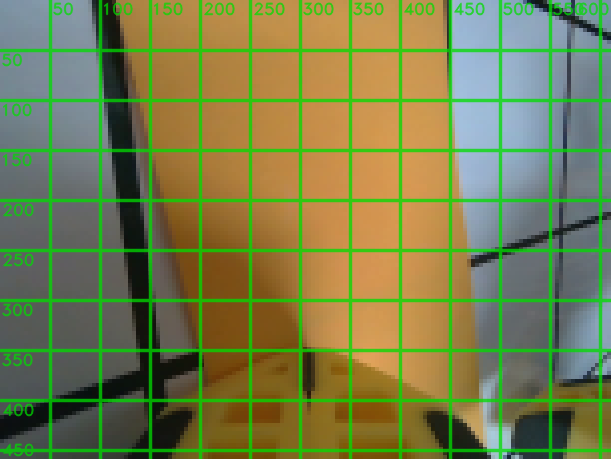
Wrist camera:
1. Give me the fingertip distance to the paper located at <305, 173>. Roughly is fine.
approx 5 centimeters
